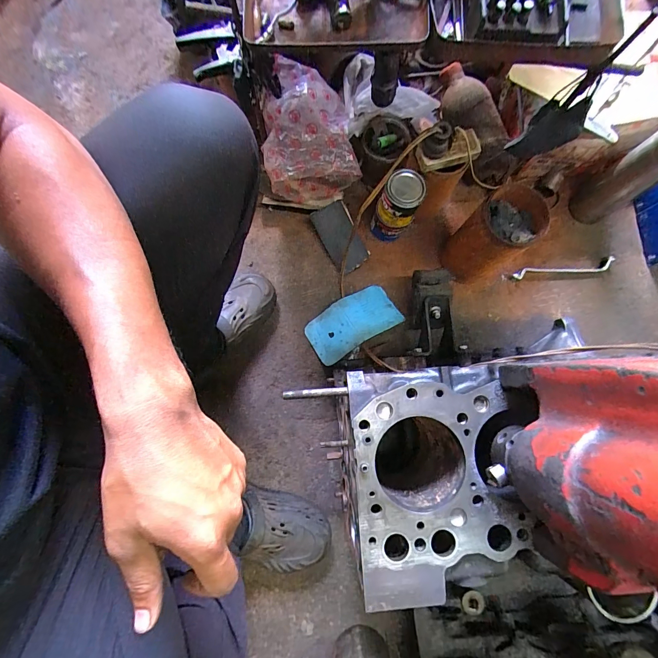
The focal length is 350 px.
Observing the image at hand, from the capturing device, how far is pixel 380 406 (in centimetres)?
37.3

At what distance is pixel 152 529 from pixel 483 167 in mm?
738

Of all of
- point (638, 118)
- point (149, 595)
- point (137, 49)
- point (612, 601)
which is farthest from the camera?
point (137, 49)

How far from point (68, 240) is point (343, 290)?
1.690ft

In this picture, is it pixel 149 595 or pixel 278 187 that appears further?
pixel 278 187

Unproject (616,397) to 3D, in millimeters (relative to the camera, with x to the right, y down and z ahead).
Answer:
(194, 47, 235)

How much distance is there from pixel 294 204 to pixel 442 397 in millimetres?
524

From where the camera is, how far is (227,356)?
666 millimetres

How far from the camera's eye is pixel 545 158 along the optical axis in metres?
0.689

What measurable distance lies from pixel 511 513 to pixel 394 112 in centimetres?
66.3

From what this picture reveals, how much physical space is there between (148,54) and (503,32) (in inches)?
33.10

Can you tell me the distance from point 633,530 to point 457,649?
526 millimetres

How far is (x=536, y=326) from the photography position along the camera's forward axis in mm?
706

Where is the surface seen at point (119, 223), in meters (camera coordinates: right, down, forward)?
(-0.156, -0.079, 0.258)

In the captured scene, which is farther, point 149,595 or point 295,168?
point 295,168

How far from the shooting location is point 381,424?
0.371 m

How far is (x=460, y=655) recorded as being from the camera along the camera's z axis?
53.7 cm

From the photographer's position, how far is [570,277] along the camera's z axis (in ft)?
2.371

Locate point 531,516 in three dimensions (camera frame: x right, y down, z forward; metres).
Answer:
(0.207, 0.192, 0.356)

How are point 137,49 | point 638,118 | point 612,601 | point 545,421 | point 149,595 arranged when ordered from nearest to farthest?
1. point 149,595
2. point 545,421
3. point 612,601
4. point 638,118
5. point 137,49

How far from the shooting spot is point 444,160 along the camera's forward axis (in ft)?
1.828

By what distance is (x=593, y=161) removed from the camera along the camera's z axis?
68.7cm

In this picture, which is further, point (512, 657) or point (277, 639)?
point (277, 639)
